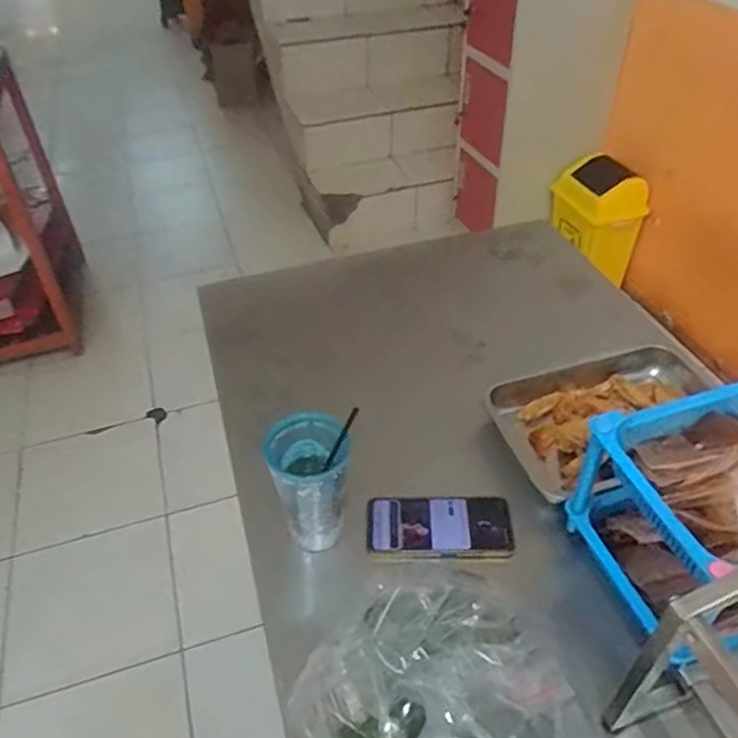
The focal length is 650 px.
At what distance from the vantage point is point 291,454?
72.8cm

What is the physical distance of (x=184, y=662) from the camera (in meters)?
1.48

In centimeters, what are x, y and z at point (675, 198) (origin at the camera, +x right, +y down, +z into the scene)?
(101.0, -56.1, 215.4)

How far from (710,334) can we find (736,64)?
0.90 m

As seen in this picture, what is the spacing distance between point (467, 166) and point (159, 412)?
158.6 centimetres

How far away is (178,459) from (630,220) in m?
1.69

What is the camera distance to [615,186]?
221.8cm

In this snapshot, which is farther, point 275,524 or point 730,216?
point 730,216

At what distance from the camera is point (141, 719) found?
1451 mm

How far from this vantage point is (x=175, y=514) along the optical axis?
171.7 centimetres

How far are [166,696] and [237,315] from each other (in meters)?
0.93

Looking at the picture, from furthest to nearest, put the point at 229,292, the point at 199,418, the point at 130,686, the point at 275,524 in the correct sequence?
1. the point at 199,418
2. the point at 130,686
3. the point at 229,292
4. the point at 275,524

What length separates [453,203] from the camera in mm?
2771

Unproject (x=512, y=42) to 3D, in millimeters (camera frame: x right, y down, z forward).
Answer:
(470, -1071, 2151)

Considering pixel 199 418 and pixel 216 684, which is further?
pixel 199 418

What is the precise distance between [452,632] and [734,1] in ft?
6.60

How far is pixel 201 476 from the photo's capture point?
71.71 inches

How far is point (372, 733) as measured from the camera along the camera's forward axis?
54.7 cm

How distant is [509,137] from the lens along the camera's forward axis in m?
2.36

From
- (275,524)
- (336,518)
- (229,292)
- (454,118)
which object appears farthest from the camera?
(454,118)

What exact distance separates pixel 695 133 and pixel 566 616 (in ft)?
5.89

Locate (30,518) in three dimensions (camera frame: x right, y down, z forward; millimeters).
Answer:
(-854, 377, 1653)

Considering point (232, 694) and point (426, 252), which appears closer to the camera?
point (426, 252)
